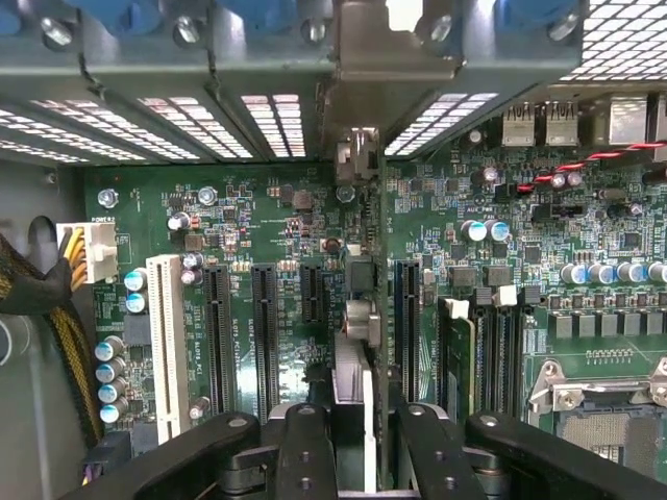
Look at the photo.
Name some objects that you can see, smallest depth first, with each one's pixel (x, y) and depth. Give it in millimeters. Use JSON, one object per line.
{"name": "black cable bundle", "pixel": [24, 290], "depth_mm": 113}
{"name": "green circuit board", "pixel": [242, 218], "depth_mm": 175}
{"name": "green circuit board", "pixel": [613, 219], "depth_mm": 182}

